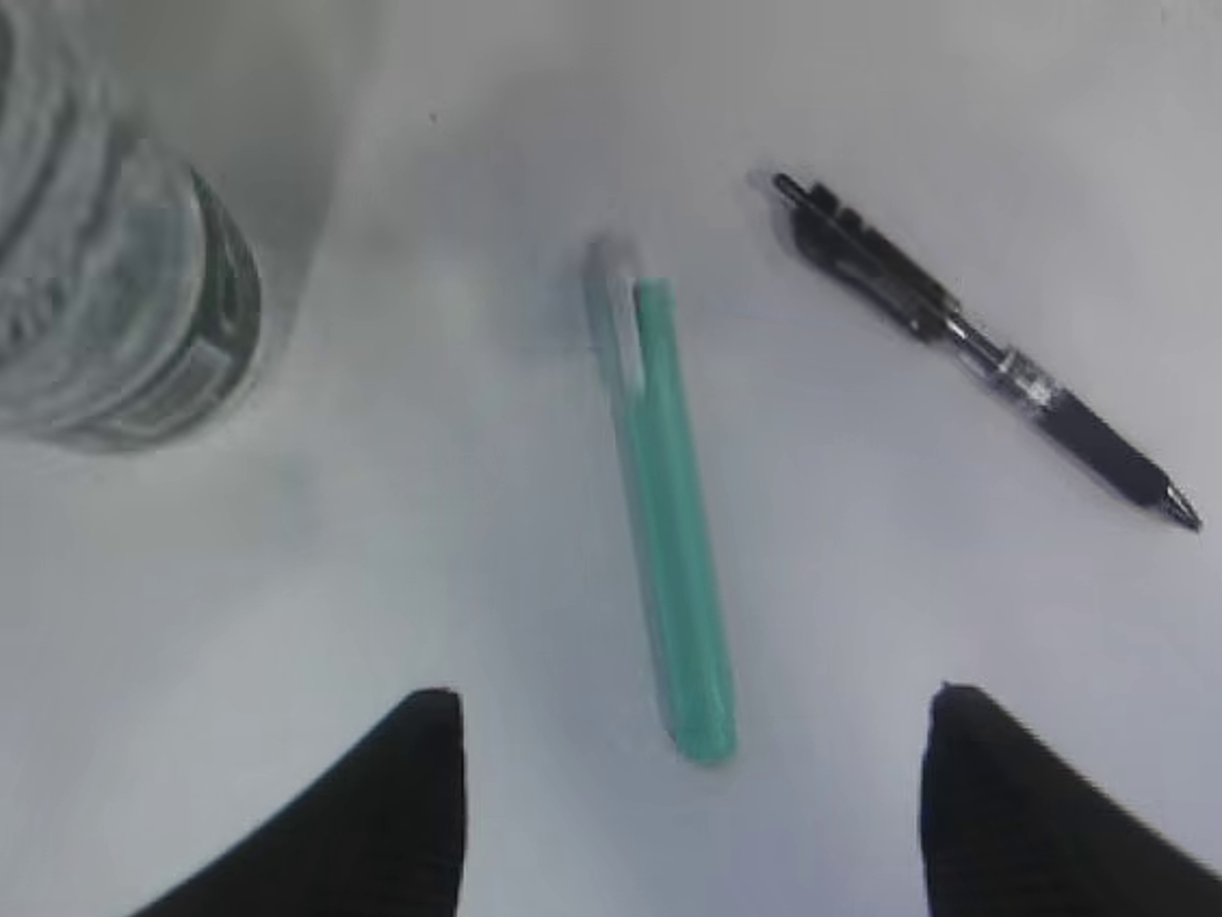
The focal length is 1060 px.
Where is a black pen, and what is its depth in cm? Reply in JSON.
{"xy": [969, 358], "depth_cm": 28.0}
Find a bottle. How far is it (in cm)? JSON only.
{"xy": [102, 285], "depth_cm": 13.5}
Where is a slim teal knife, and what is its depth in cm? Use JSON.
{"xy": [672, 523], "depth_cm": 25.6}
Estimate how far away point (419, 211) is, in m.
0.253
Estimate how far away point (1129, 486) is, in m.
0.286
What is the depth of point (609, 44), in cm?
26.4
